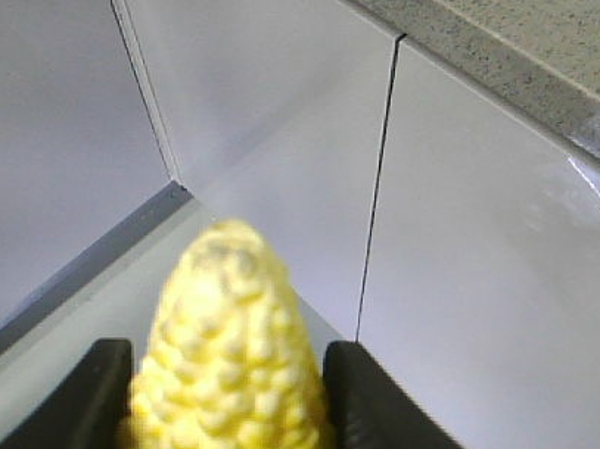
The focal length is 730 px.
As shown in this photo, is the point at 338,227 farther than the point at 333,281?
No

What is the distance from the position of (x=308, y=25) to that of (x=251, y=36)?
110 mm

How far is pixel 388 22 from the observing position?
0.50 m

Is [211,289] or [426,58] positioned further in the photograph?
[426,58]

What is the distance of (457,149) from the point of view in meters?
0.53

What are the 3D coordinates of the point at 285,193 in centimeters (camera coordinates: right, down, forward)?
(-1.8, -3.8, 88.1)

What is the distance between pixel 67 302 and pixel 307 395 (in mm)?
1263

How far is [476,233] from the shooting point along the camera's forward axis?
1.948 feet

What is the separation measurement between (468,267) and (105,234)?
74.4 cm

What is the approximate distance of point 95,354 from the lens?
0.11 metres

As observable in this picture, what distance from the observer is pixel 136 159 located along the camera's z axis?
44.85 inches

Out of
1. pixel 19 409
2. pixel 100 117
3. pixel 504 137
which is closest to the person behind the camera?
pixel 504 137

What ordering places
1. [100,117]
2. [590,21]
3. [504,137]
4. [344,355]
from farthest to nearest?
[100,117], [504,137], [590,21], [344,355]

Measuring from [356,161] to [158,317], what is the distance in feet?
1.94

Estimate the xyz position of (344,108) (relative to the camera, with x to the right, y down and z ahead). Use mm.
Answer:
(37, -100, 625)

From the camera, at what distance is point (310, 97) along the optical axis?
0.66 m

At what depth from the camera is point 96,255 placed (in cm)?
124.1

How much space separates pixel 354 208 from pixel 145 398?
0.67 meters

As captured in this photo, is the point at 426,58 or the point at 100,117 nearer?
the point at 426,58

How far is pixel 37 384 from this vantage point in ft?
4.06

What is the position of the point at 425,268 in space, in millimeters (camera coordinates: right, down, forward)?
(119, 42, 714)

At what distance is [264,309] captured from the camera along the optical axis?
87 millimetres

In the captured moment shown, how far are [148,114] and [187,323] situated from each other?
1.03 m
